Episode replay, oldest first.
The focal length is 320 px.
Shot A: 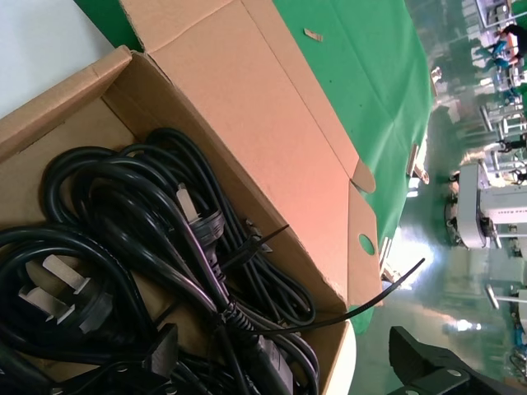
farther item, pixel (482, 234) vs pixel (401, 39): pixel (482, 234)
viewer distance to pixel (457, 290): 3.231 metres
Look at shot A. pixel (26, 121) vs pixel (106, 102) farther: pixel (106, 102)
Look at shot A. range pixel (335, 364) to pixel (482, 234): 3.138 metres
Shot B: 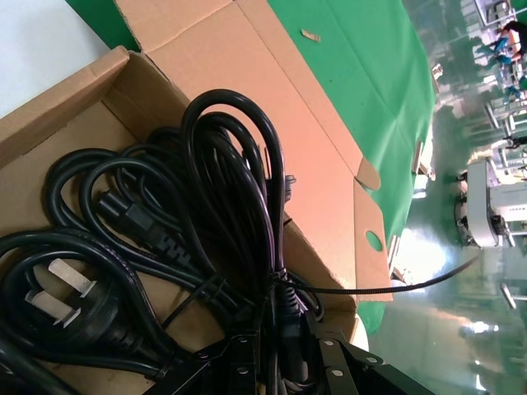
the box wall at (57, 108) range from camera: 0.136 metres
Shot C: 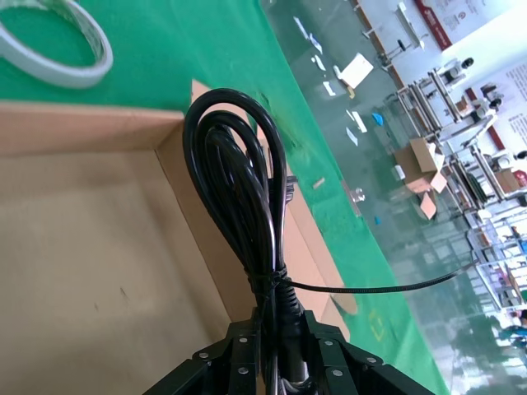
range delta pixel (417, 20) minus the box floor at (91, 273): 6.105 metres
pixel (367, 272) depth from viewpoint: 0.543 metres
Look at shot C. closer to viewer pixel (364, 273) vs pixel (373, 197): pixel (364, 273)
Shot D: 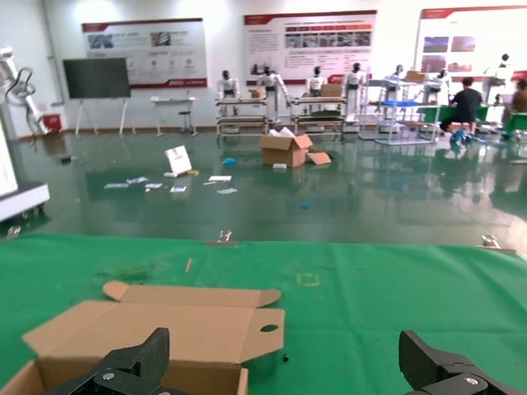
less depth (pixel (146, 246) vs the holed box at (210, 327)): the holed box at (210, 327)
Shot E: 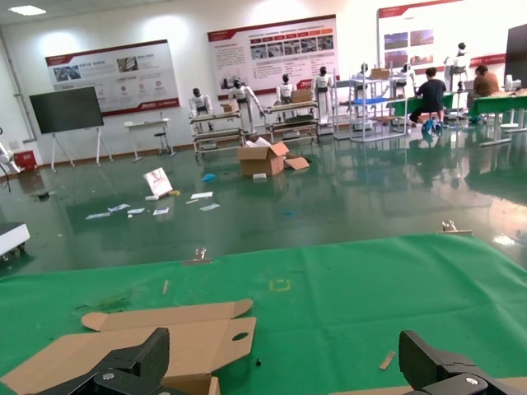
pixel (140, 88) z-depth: 6.813 metres
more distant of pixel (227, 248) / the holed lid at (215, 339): pixel (227, 248)
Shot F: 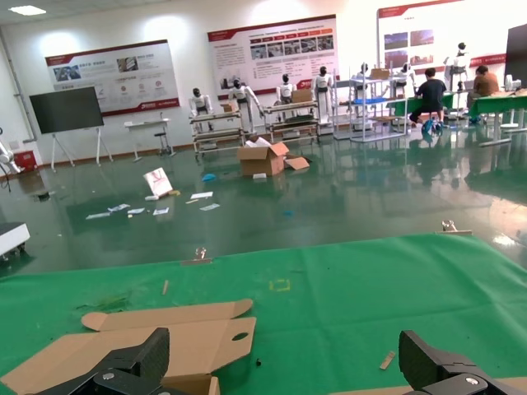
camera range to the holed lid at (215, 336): 0.478 metres
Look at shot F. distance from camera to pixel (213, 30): 6.673 metres
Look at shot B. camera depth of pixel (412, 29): 0.633 metres
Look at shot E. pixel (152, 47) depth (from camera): 6.604 metres
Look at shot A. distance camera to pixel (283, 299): 0.236 metres
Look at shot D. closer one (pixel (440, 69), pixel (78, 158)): pixel (78, 158)
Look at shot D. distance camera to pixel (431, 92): 6.270 metres
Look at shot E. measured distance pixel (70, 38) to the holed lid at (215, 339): 7.741 metres
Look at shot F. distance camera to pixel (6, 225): 2.653 metres
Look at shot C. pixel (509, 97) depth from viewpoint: 6.043 metres
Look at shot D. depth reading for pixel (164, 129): 7.178 metres
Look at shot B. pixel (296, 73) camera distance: 0.349 metres
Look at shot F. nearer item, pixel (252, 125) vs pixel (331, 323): pixel (331, 323)
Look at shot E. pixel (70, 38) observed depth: 6.312 metres
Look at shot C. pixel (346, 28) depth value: 5.454 metres
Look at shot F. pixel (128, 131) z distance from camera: 7.051 metres
